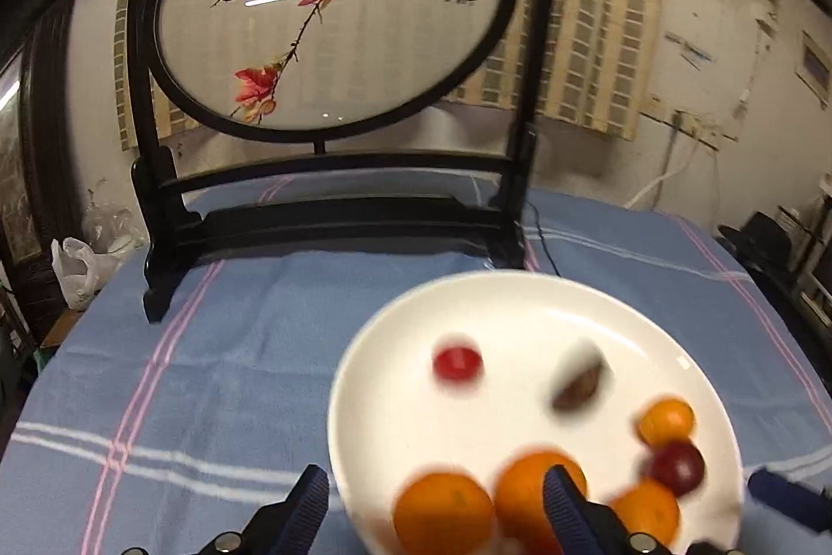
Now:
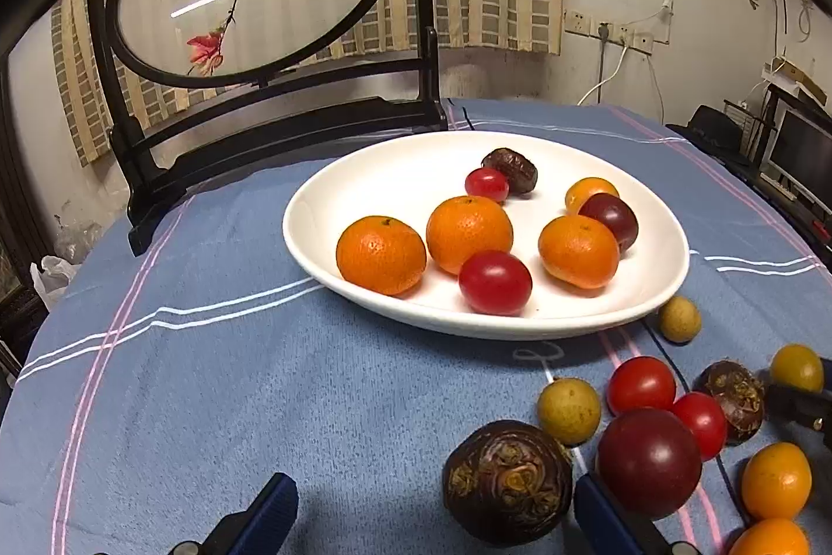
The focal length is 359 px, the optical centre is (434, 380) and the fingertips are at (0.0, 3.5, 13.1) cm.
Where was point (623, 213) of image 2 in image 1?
[694, 465]
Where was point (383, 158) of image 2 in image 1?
[449, 304]
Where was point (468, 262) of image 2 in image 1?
[536, 550]
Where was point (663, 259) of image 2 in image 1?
[719, 509]
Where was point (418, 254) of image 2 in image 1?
[482, 529]
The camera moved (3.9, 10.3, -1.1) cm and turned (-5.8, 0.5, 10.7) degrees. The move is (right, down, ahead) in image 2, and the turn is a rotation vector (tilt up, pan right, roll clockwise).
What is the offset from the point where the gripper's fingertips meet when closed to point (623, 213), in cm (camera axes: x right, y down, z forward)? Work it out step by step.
Same point in image 1: (694, 465)
Lens distortion: too large to triangulate
Estimated depth ≈ 17.1 cm
Right of the camera ≈ 11.0 cm
Down from the camera ≈ -9.7 cm
Offset = (right, down, depth) − fingertips = (11.0, -9.7, 17.1) − (0.0, 3.5, 13.1) = (11.0, -13.2, 4.0) cm
Would closing now pinch that exact spot? no
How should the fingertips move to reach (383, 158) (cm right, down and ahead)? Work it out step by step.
Same point in image 1: (449, 304)
Lens distortion: too large to triangulate
Estimated depth ≈ 25.5 cm
Right of the camera ≈ -4.3 cm
Down from the camera ≈ -18.4 cm
Offset = (right, down, depth) − fingertips = (-4.3, -18.4, 25.5) − (0.0, 3.5, 13.1) = (-4.3, -21.9, 12.4) cm
Would closing now pinch that exact spot? no
